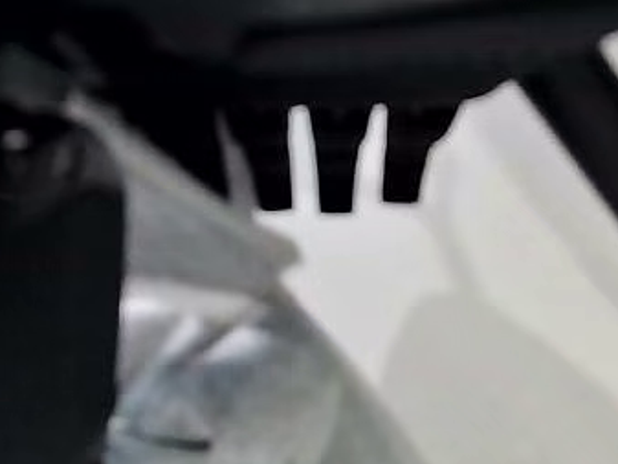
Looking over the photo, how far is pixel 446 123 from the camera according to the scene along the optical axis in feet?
0.342

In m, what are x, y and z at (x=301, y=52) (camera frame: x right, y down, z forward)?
(-0.001, -0.019, 0.057)

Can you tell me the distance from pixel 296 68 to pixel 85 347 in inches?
1.65

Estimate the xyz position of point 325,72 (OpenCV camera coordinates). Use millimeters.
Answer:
(2, -18, 62)

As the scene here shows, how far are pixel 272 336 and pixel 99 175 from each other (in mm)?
54

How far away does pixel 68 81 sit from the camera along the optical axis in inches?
2.44

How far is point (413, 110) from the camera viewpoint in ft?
0.334

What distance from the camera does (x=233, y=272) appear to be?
99 mm

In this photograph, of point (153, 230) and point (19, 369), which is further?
point (153, 230)

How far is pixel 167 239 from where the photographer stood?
0.092m

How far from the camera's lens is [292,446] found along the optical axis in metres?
0.102

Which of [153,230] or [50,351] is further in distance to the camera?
[153,230]

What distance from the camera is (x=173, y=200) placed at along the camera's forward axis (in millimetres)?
88

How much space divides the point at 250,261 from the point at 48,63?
5.0 centimetres

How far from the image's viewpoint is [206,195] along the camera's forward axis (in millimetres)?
92

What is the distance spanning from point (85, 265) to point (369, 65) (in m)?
0.038

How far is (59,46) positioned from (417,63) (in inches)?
1.49

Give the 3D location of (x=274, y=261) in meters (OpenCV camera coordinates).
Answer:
(-0.007, 0.006, 0.104)

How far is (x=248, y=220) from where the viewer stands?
3.83 inches
